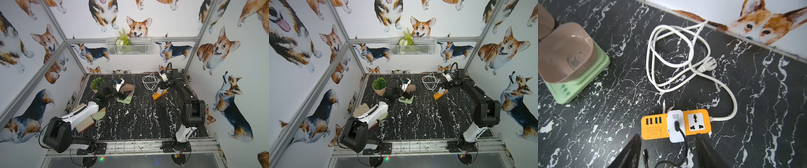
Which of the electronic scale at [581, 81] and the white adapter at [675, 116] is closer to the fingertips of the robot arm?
the white adapter
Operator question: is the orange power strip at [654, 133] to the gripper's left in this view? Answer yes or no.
yes
